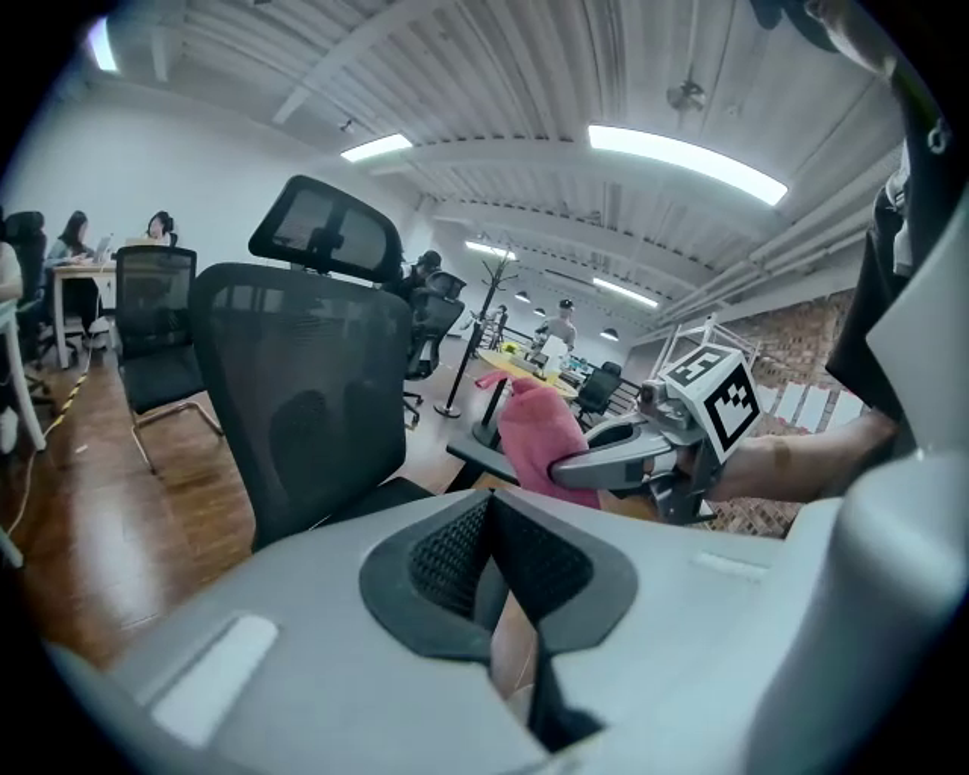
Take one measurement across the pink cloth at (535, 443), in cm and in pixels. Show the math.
Physical size ≈ 7.6 cm
Edges: (506, 456), (578, 425)
Size in pixels = √((578 - 506)² + (456 - 425)²) = 78 px
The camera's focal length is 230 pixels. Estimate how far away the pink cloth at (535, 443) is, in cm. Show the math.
Depth = focal length · physical size / size in pixels = 230 · 7.6 / 78 = 22.4 cm
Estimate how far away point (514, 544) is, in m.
0.088
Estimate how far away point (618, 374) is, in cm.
319.9
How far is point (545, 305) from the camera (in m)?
4.878
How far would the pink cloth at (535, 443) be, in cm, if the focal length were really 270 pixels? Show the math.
Depth = focal length · physical size / size in pixels = 270 · 7.6 / 78 = 26.3 cm
